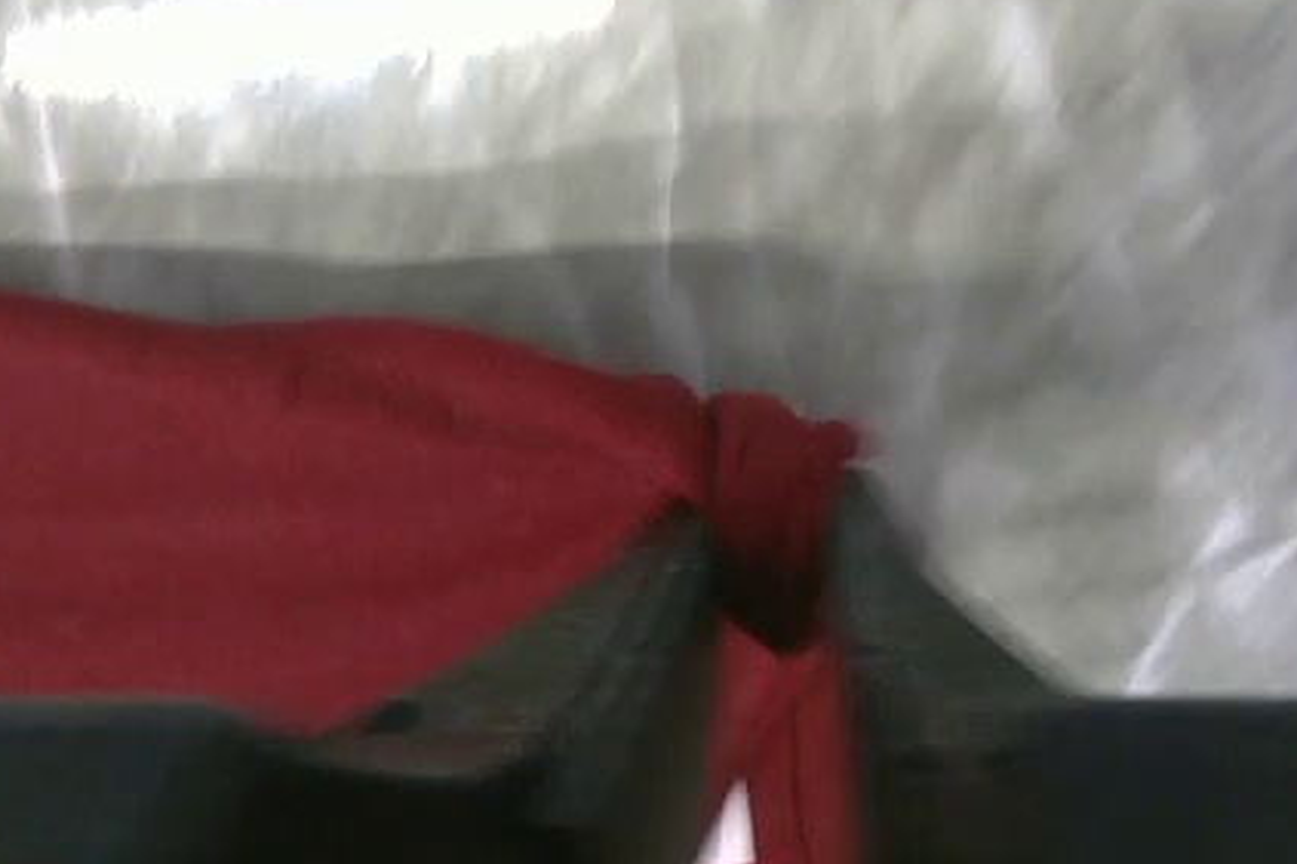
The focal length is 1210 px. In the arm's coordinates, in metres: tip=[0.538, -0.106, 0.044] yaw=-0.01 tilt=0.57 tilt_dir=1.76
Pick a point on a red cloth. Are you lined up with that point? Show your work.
Red cloth: pixel (281, 521)
Going straight down, the gripper lands at: (789, 465)
Error right in the image ≈ -0.081 m
Error up in the image ≈ -0.018 m
Image right, in the arm's axes = (cos(yaw), sin(yaw)) = (cos(-0.01), sin(-0.01)) = (1.000, -0.010)
Image up, in the arm's axes = (-sin(yaw), cos(yaw)) = (0.010, 1.000)
Move = error right * image right + error up * image up = -0.081 * (1.000, -0.010) + (-0.018) * (0.010, 1.000) = (-0.081, -0.017) m
Target = tip + move = (0.538, -0.106) + (-0.081, -0.017) = (0.457, -0.123) m
Length of the move = sqrt((-0.081)^2 + (-0.017)^2) = 0.083 m
Lined up (within 0.02 m)? 0.083 >= 0.02, so no
